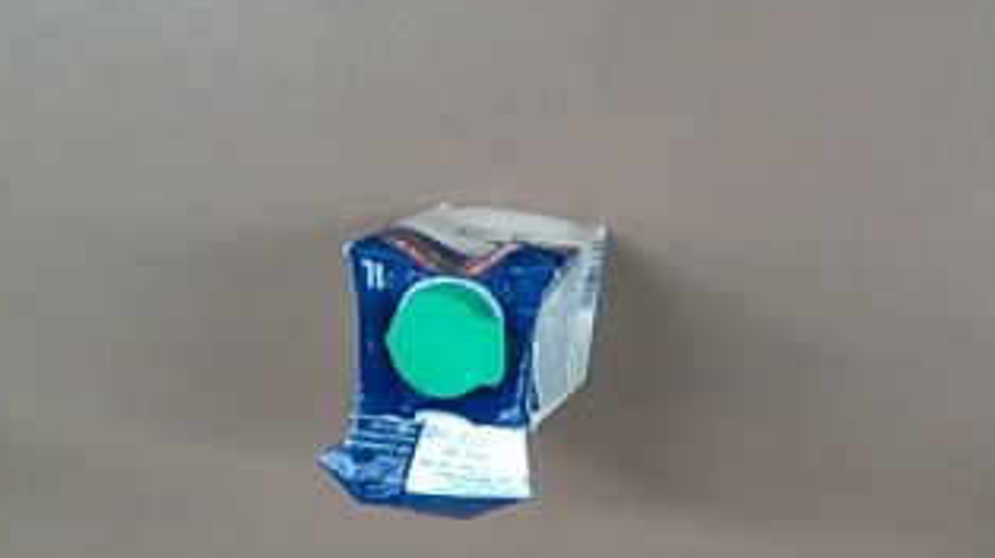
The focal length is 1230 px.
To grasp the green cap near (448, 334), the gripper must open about 34 millimeters.
